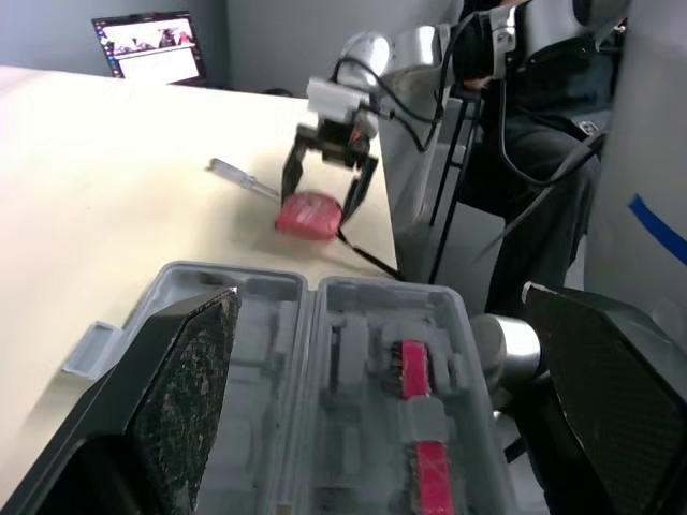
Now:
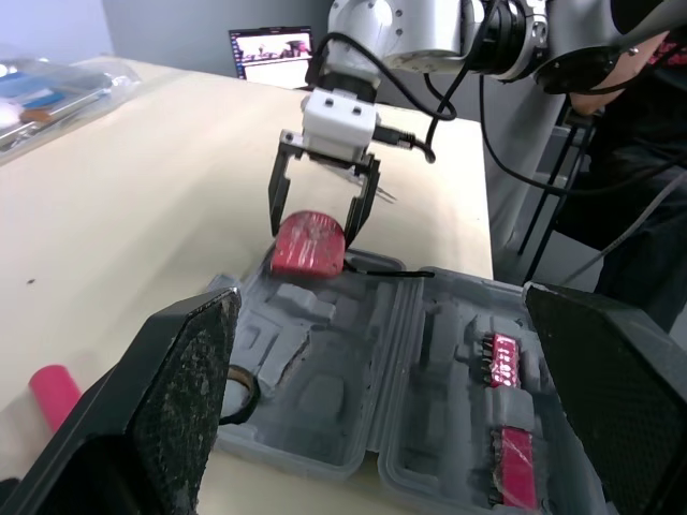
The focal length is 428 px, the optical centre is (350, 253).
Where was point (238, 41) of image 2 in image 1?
[106, 31]
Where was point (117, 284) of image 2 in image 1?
out of view
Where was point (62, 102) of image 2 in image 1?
out of view
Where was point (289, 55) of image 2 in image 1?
[168, 44]
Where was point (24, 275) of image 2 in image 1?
out of view
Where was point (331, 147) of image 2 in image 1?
moved
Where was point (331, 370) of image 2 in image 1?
[236, 413]
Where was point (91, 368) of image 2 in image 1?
out of view
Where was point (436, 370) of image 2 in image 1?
[346, 391]
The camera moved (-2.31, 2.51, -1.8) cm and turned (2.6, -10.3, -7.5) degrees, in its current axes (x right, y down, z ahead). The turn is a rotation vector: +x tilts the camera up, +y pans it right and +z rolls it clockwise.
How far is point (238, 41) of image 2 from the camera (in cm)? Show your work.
Match in image 1: (106, 31)
Lens distortion: small
Corrected for the turn = (106, 31) rotated by (-2.6, 10.3, 7.5) degrees = (229, 48)
Shift in x = 229 − 238 = -9 px, too small to triangulate
Depth by eye ≈ 106.1 cm
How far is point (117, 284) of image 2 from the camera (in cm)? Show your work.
Match in image 1: out of view, so can't triangulate
Depth by eye ≈ 33.3 cm
